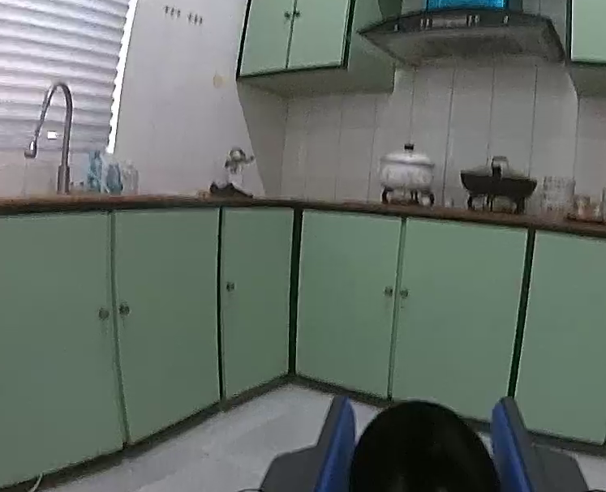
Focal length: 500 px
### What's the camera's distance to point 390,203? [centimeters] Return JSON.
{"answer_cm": 195}

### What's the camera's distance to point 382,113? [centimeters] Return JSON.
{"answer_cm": 237}

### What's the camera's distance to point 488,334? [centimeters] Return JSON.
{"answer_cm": 157}

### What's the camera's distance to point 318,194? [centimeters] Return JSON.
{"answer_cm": 260}

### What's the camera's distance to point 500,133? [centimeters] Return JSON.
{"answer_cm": 202}

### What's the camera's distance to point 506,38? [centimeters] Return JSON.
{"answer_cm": 169}

